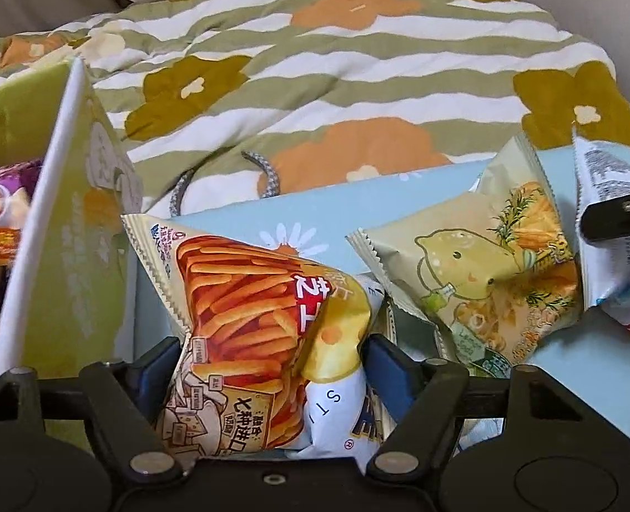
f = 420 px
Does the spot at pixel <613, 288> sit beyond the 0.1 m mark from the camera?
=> yes
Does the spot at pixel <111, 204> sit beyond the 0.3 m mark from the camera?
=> no
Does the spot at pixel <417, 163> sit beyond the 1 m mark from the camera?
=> no
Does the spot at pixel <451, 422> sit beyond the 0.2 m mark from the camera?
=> no
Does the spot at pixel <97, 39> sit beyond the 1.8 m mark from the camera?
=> no
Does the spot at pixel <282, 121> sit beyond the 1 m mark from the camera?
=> no
